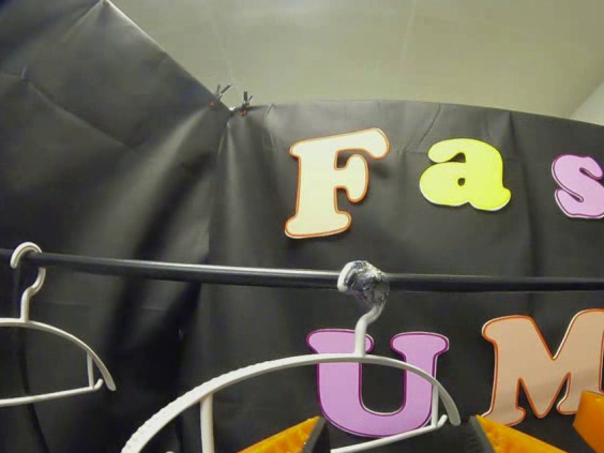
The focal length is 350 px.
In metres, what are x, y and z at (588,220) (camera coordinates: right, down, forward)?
(0.696, -0.040, 0.631)

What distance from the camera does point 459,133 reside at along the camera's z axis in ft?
2.755

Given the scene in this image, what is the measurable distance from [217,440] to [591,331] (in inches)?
36.07

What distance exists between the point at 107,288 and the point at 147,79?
22.34 inches

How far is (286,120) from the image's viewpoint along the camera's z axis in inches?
41.89

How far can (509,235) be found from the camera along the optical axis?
2.197 ft

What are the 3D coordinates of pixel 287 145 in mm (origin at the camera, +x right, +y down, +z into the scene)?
(-52, -271, 993)

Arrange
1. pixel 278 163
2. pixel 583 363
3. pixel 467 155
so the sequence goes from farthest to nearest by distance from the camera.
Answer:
1. pixel 278 163
2. pixel 467 155
3. pixel 583 363

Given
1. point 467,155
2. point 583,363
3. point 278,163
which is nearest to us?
point 583,363

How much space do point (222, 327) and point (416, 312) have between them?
0.457 meters

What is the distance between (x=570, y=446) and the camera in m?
0.422

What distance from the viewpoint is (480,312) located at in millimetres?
624

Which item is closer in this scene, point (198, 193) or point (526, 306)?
point (526, 306)

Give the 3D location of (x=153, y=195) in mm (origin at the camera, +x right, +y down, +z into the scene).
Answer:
(-365, -91, 779)

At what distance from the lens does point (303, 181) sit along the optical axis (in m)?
0.889

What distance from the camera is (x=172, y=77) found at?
850 millimetres

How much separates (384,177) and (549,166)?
1.493 feet

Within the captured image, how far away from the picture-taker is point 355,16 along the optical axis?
1.745m

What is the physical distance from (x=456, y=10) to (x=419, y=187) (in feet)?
5.589

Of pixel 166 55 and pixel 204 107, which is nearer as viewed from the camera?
pixel 166 55

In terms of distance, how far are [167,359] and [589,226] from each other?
3.603ft

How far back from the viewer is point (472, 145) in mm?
802

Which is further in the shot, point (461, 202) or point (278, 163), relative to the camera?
point (278, 163)
